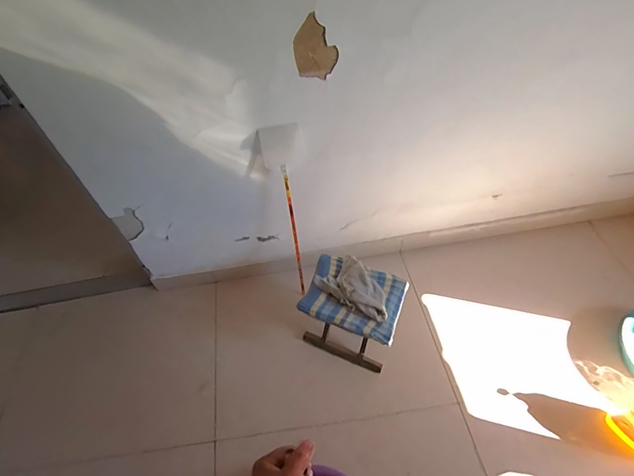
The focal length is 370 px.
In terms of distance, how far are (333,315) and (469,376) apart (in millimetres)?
501

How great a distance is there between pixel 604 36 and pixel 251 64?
3.059ft

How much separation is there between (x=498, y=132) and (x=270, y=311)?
99.2 centimetres

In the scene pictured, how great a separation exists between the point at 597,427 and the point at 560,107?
946 mm

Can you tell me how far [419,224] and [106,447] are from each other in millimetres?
1469

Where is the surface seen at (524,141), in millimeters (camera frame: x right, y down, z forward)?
(668, -314, 1273)

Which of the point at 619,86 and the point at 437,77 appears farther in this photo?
the point at 619,86

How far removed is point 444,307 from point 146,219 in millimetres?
1118

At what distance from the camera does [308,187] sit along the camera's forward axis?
3.995ft

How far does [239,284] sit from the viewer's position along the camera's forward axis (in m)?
1.518

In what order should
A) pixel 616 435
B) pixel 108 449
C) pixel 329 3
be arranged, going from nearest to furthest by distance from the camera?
1. pixel 329 3
2. pixel 616 435
3. pixel 108 449

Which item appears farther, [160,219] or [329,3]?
[160,219]

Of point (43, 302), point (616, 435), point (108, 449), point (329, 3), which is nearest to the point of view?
point (329, 3)

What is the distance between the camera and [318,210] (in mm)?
1312

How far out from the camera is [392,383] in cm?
126.0

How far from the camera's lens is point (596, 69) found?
111.5 centimetres

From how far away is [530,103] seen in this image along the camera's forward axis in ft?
3.862

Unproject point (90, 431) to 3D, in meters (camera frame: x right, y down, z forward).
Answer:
(-0.900, 0.766, 1.403)

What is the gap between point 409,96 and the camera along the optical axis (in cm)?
106.0

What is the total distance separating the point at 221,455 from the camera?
45.46 inches

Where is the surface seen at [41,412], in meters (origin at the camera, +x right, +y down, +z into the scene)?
(-1.146, 0.725, 1.457)

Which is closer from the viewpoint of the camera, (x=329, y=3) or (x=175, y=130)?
(x=329, y=3)

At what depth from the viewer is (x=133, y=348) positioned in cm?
149.2
